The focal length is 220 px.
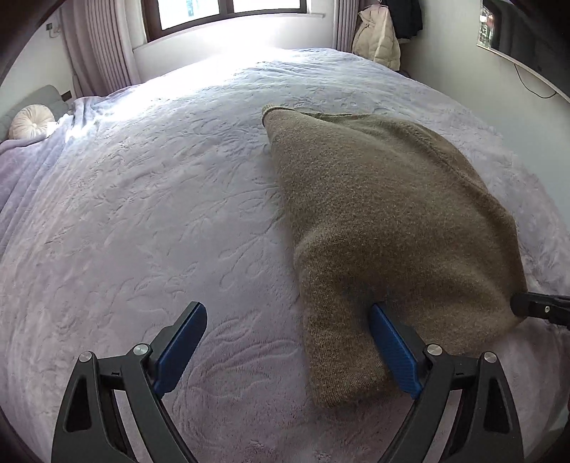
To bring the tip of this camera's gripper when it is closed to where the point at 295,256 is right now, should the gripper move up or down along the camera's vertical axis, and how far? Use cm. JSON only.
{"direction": "up", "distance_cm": 2.7}

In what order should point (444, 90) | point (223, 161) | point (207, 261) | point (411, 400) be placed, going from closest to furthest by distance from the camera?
1. point (411, 400)
2. point (207, 261)
3. point (223, 161)
4. point (444, 90)

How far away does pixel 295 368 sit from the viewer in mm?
100

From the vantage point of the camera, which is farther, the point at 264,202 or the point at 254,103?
the point at 254,103

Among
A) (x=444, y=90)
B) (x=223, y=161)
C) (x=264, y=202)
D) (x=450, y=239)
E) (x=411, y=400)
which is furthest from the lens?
(x=444, y=90)

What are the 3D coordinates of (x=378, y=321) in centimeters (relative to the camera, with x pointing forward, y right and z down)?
(9.2, 4.3, 3.7)

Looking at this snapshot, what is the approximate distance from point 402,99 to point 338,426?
492mm

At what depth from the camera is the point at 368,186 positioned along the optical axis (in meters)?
0.12

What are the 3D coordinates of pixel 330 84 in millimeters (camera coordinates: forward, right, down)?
(355, 87, -318)

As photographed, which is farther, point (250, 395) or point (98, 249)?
point (98, 249)

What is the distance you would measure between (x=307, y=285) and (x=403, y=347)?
56mm

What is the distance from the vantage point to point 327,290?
0.10 metres

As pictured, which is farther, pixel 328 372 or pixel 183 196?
pixel 183 196

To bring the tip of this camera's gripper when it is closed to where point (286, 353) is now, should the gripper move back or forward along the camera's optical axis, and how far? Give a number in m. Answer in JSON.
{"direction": "back", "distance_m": 0.026}

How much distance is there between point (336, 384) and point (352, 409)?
2.1 centimetres

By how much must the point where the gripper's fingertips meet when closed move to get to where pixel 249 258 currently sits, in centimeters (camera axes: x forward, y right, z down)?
(1.8, -2.5, -2.4)

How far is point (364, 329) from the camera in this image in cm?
9.7

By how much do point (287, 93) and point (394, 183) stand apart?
1.032 ft

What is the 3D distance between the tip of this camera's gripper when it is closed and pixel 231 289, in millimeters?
37

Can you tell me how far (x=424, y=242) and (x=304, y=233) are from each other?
0.07 metres

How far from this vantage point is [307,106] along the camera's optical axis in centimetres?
29.3

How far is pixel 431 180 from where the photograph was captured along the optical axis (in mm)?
135

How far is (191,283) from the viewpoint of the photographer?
5.66 inches

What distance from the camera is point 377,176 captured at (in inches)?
5.03

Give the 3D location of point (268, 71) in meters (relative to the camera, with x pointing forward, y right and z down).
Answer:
(0.495, -0.053, -0.498)

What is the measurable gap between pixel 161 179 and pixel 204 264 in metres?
0.15

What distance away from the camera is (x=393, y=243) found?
10.5 cm
